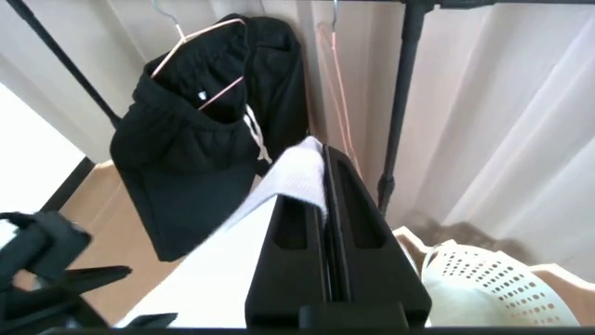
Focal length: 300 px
Depth of the spot at column 469, row 56 from the viewer?
26.3 inches
Which is the closer of the two, the spot at column 465, row 299 or the spot at column 461, row 185?
The spot at column 461, row 185
Compute the depth of the spot at column 495, row 87 in camera coordinates.
26.0 inches
Could you work out the distance between the spot at column 487, row 136 and the spot at column 119, row 17?
39.6 inches
What distance is the spot at column 487, row 136 from the camera at?
29.2 inches
What distance is the spot at column 393, row 160 from the camera at?
21.6 inches
